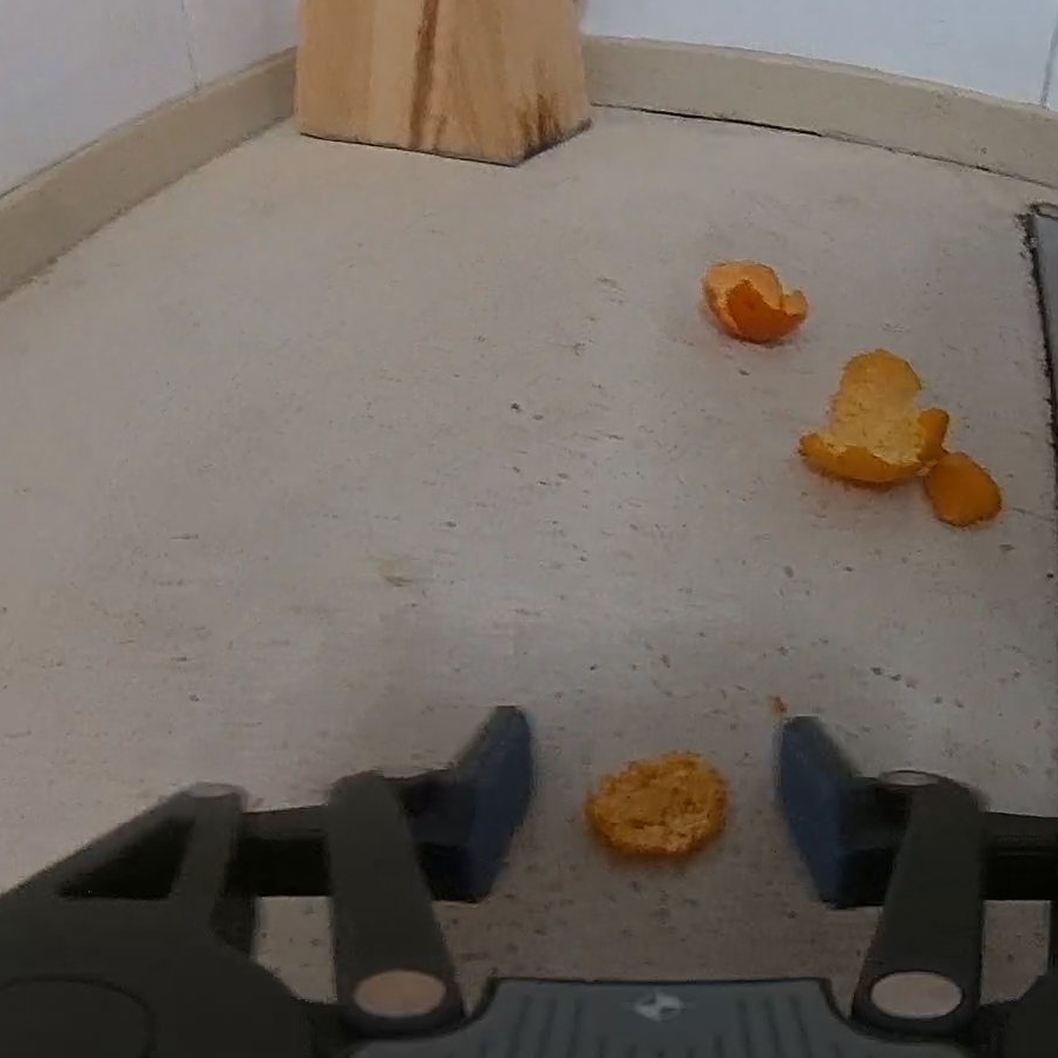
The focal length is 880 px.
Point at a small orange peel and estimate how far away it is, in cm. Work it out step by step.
Pixel: (658, 806)
Edge pixels: (585, 827), (728, 795)
Apparent size = √((728 - 585)² + (827 - 795)²) = 147 px
Physical size ≈ 2.7 cm
Depth = focal length × physical size / apparent size = 880 × 2.7 / 147 = 16.2 cm
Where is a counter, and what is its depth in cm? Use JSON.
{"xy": [237, 538], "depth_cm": 21.0}
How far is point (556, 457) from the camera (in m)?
0.236
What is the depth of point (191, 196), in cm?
38.0
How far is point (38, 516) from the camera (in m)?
0.212
